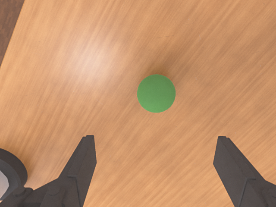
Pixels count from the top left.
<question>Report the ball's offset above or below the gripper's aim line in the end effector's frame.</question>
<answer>Should be 1.3 centimeters up.</answer>
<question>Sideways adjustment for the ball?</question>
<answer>About 0.6 centimeters right, I think.</answer>
